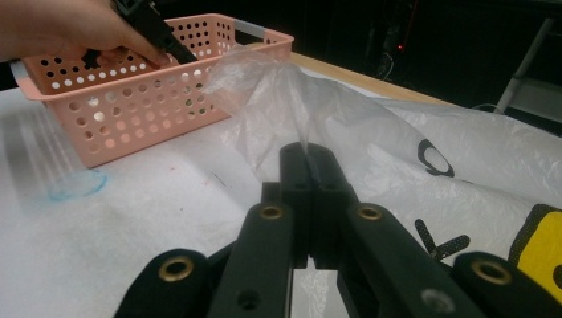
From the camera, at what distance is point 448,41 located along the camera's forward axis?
1.535 m

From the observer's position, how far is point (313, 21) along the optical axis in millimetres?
1412

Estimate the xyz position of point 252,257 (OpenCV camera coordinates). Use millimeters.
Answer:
(-6, 20, 58)

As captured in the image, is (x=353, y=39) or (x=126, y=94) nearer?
(x=126, y=94)

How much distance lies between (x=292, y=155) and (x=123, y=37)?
0.325 m

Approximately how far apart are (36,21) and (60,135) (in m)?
0.121

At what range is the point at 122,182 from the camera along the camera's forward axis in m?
0.273

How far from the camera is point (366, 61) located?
1.712 metres

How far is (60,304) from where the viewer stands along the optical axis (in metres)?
0.181

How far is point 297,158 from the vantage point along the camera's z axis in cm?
10.5

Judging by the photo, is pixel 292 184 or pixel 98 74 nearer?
pixel 292 184

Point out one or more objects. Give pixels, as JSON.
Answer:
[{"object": "clear plastic bag", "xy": [371, 133]}]

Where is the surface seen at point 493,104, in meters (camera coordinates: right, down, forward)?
(1.049, -0.270, 1.406)

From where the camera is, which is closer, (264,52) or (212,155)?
(212,155)

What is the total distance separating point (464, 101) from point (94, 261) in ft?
5.847

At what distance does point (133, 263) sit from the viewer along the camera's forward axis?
20.3 centimetres

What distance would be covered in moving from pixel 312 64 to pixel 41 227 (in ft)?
1.604

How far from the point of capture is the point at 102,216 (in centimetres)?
23.9
